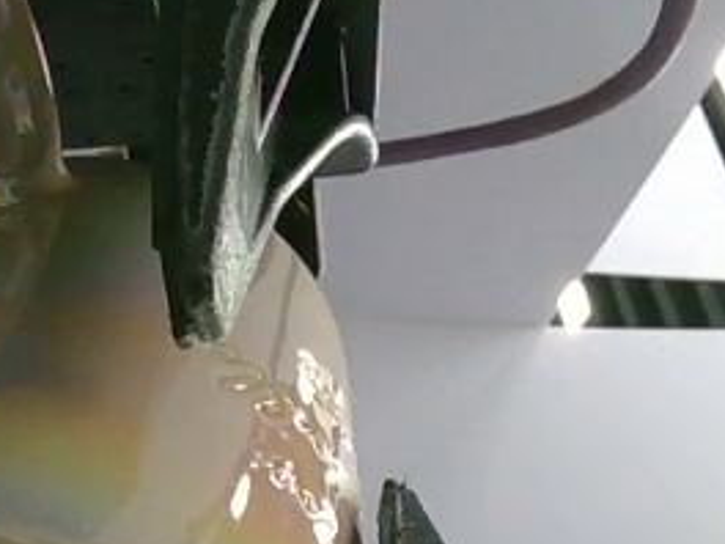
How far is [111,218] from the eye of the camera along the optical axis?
0.138m

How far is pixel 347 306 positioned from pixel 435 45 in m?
0.295

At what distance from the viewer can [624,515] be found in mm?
948

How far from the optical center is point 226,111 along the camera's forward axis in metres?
0.105

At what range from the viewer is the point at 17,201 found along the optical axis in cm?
14.1

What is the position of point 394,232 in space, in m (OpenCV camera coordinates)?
(0.028, -0.033, 0.953)

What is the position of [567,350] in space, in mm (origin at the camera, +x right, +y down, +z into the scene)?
(203, 79, 1066)

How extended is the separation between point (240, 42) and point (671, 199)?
1.423 metres

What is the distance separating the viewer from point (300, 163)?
153mm

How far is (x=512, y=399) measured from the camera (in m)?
1.004

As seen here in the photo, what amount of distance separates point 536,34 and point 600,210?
234 millimetres

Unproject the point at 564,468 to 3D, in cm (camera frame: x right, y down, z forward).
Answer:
(18.3, 17.8, 96.3)

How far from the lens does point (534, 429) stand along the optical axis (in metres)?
0.985

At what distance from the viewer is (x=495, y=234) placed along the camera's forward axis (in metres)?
0.990

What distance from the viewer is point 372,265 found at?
97.9 centimetres
